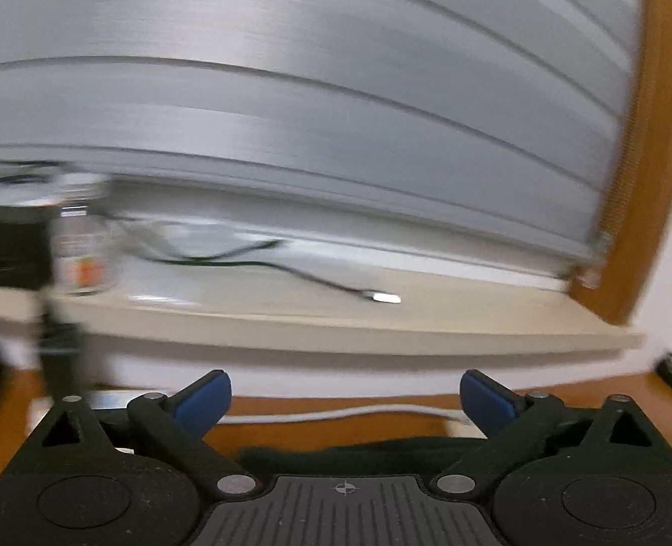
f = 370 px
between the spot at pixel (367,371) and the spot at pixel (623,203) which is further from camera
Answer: The spot at pixel (623,203)
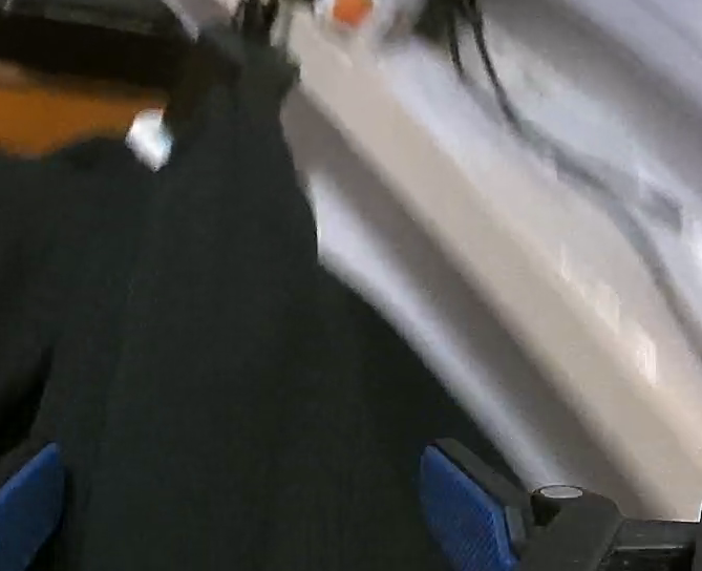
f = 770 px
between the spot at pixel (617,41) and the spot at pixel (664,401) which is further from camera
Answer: The spot at pixel (617,41)
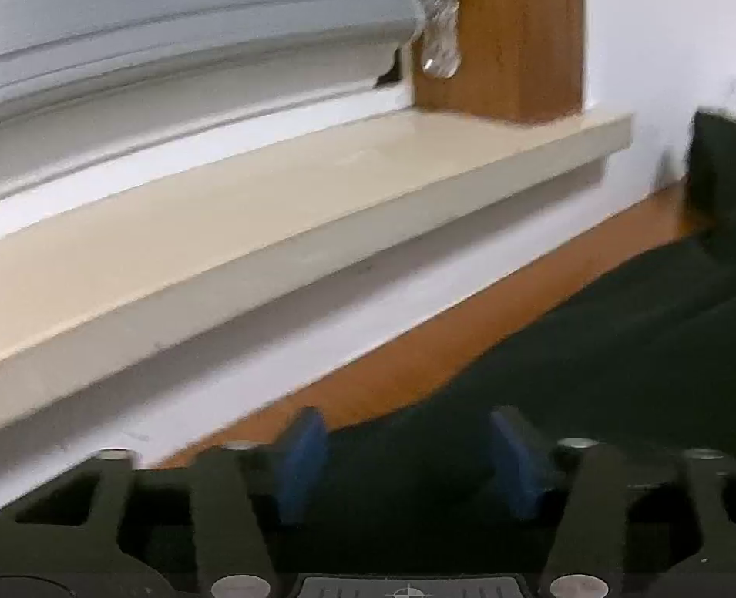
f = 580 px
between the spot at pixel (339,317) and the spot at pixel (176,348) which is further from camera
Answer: The spot at pixel (339,317)
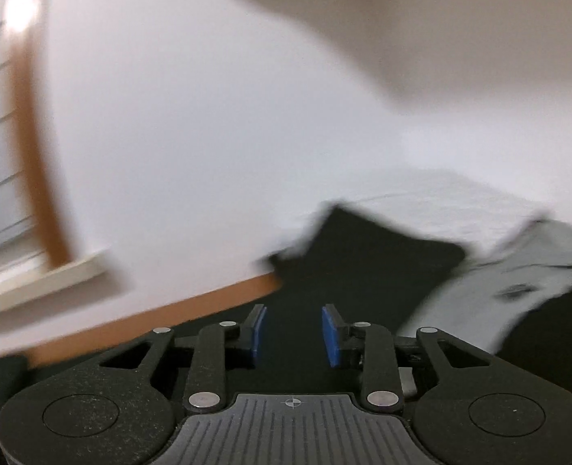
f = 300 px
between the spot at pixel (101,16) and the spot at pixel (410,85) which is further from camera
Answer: The spot at pixel (410,85)
